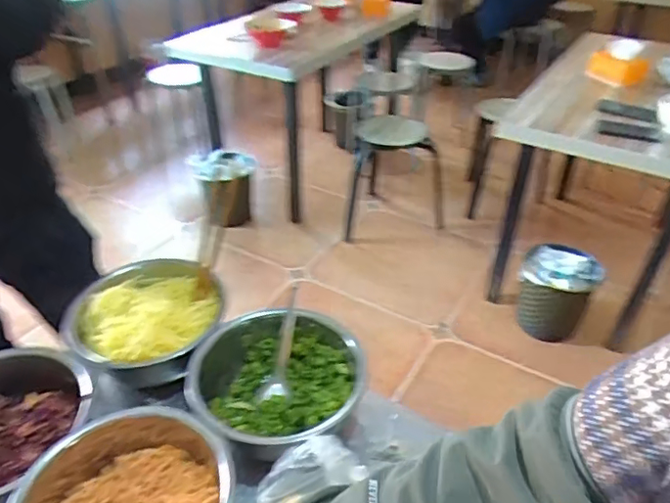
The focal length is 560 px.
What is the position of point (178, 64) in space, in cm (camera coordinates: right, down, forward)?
(-72.0, -86.2, 257.1)

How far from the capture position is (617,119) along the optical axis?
1593mm

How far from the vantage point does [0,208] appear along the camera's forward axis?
1.03m

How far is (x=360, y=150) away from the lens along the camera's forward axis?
7.691 feet

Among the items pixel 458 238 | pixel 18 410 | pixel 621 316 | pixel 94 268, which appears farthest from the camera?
pixel 458 238

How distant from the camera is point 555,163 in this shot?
2563 millimetres

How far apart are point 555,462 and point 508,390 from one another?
1.57 meters

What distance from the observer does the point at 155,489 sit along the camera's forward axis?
58.9 centimetres

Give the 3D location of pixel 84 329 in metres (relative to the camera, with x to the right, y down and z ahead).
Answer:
(-0.320, 0.099, 0.714)

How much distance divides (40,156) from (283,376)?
25.30 inches

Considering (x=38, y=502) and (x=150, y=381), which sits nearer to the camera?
(x=38, y=502)

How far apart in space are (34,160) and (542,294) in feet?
5.02

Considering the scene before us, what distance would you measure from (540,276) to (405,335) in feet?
1.61

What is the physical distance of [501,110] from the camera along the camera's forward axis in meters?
2.16

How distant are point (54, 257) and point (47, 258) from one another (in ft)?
0.05

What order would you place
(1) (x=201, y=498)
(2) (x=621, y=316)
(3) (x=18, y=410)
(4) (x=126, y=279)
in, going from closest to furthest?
(1) (x=201, y=498) < (3) (x=18, y=410) < (4) (x=126, y=279) < (2) (x=621, y=316)

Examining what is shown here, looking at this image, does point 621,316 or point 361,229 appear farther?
point 361,229

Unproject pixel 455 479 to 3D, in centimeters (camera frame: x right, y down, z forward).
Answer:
(7.4, 14.0, 34.3)

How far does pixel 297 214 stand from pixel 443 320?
2.829ft

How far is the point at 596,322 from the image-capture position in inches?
78.69

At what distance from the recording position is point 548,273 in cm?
183.3

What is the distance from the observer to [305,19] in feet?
7.65

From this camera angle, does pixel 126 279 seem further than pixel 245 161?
No
